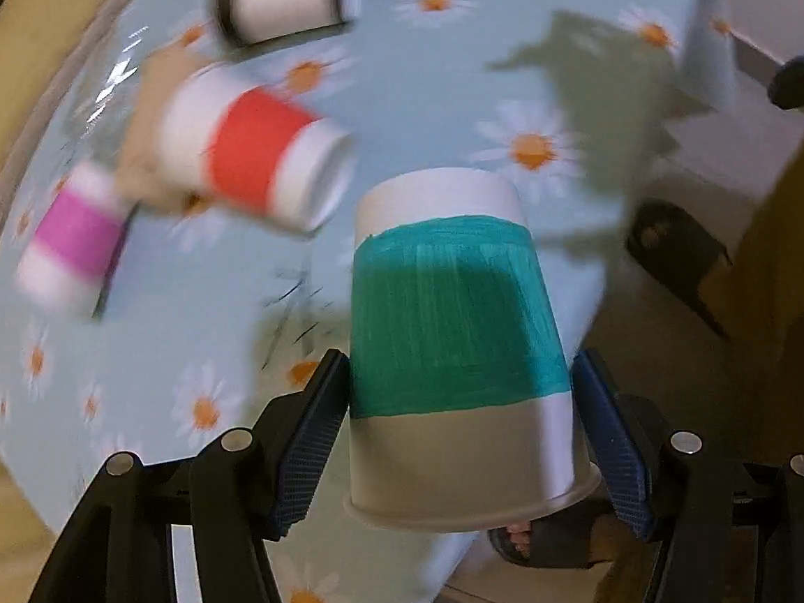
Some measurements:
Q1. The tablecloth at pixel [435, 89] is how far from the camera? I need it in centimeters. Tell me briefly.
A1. Roughly 24.8 centimetres.

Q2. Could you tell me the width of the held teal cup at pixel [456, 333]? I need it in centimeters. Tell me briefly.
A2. roughly 5.3 centimetres

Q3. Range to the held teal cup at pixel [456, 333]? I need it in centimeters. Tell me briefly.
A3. Looks like 9.5 centimetres.

